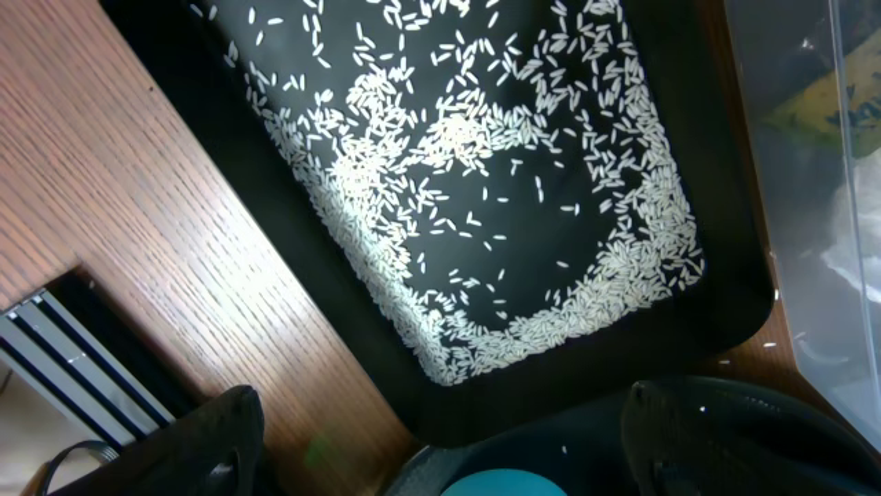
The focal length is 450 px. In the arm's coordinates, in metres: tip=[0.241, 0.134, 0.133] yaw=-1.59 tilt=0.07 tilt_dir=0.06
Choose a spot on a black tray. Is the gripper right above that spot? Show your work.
Black tray: pixel (698, 323)
Where the gripper would land: (445, 212)
Offset right in the picture ≈ 0.130 m
Offset up in the picture ≈ -0.052 m
Picture right, in the arm's axes = (cos(yaw), sin(yaw)) = (cos(-1.59), sin(-1.59)) = (-0.019, -1.000)
Picture up, in the arm's axes = (-sin(yaw), cos(yaw)) = (1.000, -0.019)
Move = offset right × picture right + offset up × picture up = 0.130 × (-0.019, -1.000) + (-0.052) × (1.000, -0.019) = (-0.054, -0.129) m
Target = tip + move = (0.241, 0.134) + (-0.054, -0.129) = (0.187, 0.005) m
Distance to move = √((-0.054)² + (-0.129)²) = 0.140 m
Lined up (within 0.02 m)? 0.140 ≥ 0.02, so no
